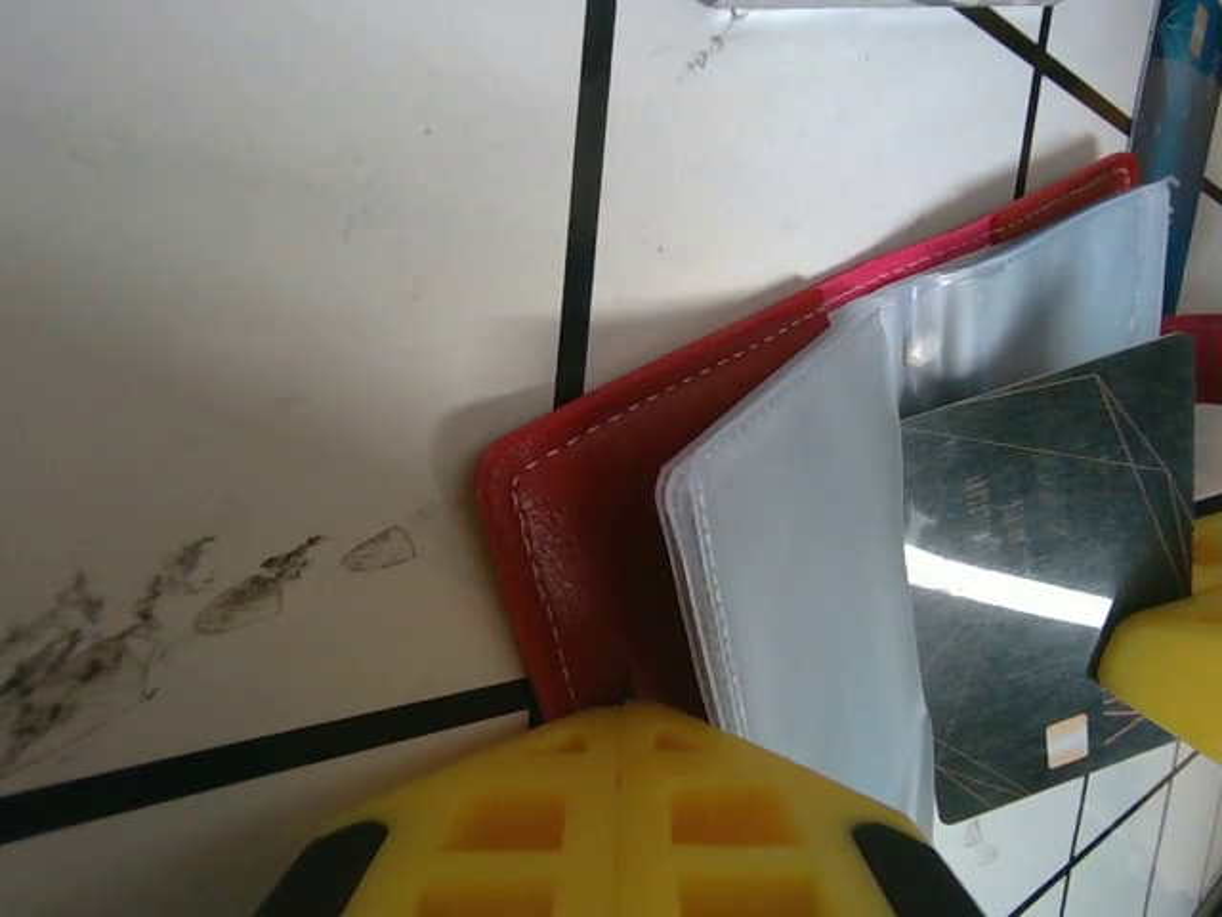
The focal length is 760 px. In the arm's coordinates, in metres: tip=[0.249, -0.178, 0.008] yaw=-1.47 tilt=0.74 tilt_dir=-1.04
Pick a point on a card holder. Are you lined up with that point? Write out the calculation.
Card holder: at (573, 509)
Going straight down, the gripper lands at: (606, 730)
Error right in the picture ≈ -0.007 m
Error up in the picture ≈ 0.031 m
Picture right, in the arm's axes = (cos(yaw), sin(yaw)) = (cos(-1.47), sin(-1.47)) = (0.101, -0.995)
Picture up, in the arm's axes = (-sin(yaw), cos(yaw)) = (0.995, 0.101)
Move = error right · picture right + error up · picture up = -0.007 · (0.101, -0.995) + 0.031 · (0.995, 0.101) = (0.030, 0.010) m
Goal = tip + move = (0.249, -0.178) + (0.030, 0.010) = (0.279, -0.168) m
Length of the move = √(0.030² + 0.010²) = 0.032 m
Lined up (within 0.02 m)? 0.032 ≥ 0.02, so no
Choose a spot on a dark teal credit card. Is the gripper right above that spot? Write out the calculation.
Dark teal credit card: at (1041, 574)
Going straight down, the gripper lands at: (606, 730)
Error right in the picture ≈ 0.078 m
Error up in the picture ≈ 0.009 m
Picture right, in the arm's axes = (cos(yaw), sin(yaw)) = (cos(-1.47), sin(-1.47)) = (0.101, -0.995)
Picture up, in the arm's axes = (-sin(yaw), cos(yaw)) = (0.995, 0.101)
Move = error right · picture right + error up · picture up = 0.078 · (0.101, -0.995) + 0.009 · (0.995, 0.101) = (0.017, -0.077) m
Goal = tip + move = (0.249, -0.178) + (0.017, -0.077) = (0.266, -0.255) m
Length of the move = √(0.017² + (-0.077)²) = 0.079 m
Lined up (within 0.02 m)? 0.079 ≥ 0.02, so no
